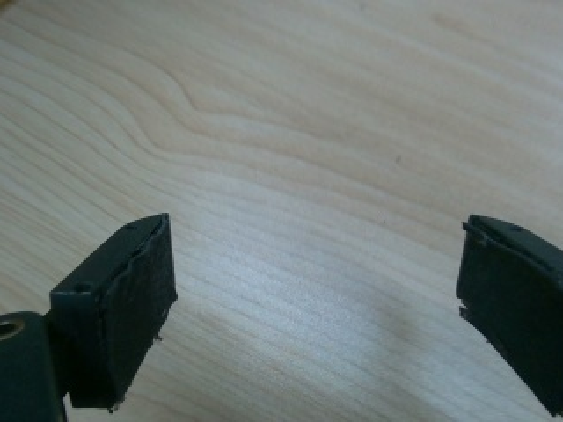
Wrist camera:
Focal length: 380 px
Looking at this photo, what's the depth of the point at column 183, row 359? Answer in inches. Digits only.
6
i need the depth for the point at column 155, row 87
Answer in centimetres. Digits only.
19
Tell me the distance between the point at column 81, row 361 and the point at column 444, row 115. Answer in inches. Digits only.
7
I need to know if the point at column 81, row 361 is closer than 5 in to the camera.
yes
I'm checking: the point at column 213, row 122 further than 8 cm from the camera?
yes
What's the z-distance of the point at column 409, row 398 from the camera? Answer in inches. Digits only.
5
